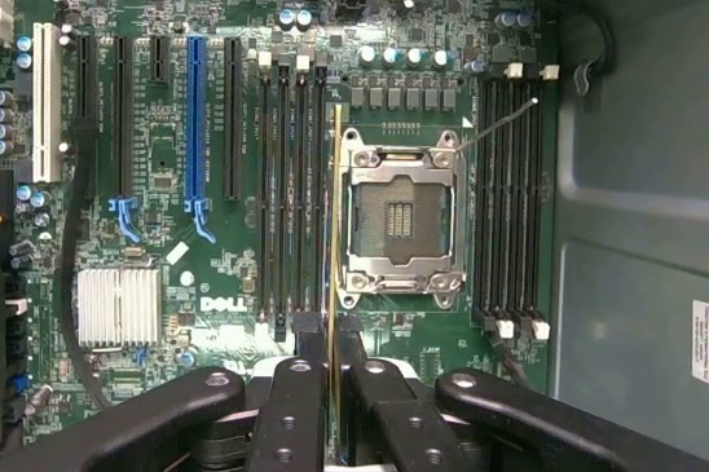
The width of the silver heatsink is 4.6 cm.
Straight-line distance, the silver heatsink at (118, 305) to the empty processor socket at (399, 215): 16.6 cm.
